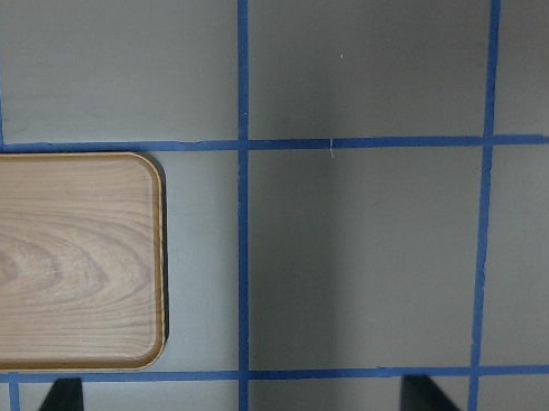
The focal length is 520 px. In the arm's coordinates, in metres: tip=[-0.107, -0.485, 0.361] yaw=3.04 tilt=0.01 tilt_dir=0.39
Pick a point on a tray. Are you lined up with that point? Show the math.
Tray: at (11, 263)
Where the gripper would land: (215, 218)
Offset right in the image ~ -0.208 m
Offset up in the image ~ -0.044 m
Image right, in the arm's axes = (cos(yaw), sin(yaw)) = (cos(3.04), sin(3.04)) = (-0.995, 0.101)
Image up, in the arm's axes = (-sin(yaw), cos(yaw)) = (-0.101, -0.995)
Move = offset right * image right + offset up * image up = -0.208 * (-0.995, 0.101) + (-0.044) * (-0.101, -0.995) = (0.211, 0.023) m
Target = tip + move = (-0.107, -0.485) + (0.211, 0.023) = (0.104, -0.462) m
Distance to move = sqrt(0.211**2 + 0.023**2) = 0.212 m
Lined up (within 0.02 m)? 0.212 >= 0.02, so no
